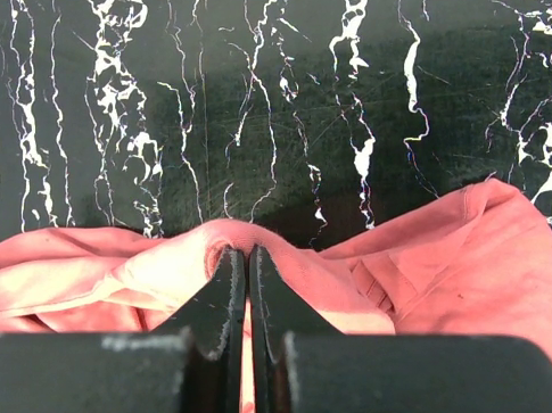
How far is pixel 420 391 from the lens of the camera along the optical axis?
0.032m

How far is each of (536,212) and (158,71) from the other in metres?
0.305

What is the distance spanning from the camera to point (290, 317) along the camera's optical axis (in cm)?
8.8

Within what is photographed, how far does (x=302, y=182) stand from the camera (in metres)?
0.343

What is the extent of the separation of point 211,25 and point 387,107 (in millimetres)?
158

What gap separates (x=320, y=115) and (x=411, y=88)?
67mm

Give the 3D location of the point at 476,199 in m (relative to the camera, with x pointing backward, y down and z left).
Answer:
(-0.289, -0.004, -0.127)

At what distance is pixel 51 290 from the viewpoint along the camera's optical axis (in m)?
0.379

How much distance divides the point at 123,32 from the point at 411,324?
1.111 feet

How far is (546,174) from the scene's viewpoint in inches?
11.58

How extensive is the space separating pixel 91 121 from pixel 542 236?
1.213ft

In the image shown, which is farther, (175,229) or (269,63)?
(175,229)

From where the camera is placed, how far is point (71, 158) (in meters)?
0.409

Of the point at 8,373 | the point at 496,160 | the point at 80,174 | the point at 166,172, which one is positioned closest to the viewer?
the point at 8,373

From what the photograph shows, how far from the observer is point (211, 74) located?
362mm

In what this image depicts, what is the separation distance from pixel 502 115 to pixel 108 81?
31.9cm

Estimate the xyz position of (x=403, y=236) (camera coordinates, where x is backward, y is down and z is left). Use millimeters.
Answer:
(-313, 20, -88)

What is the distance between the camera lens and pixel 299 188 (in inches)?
13.55

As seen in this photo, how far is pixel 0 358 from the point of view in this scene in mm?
32

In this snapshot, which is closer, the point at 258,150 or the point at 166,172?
the point at 258,150

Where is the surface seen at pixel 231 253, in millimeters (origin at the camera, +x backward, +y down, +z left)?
(-136, 14, 14)

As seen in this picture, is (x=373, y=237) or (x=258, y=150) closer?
(x=373, y=237)

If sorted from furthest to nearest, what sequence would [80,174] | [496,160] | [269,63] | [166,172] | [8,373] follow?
[80,174] > [166,172] > [269,63] > [496,160] > [8,373]
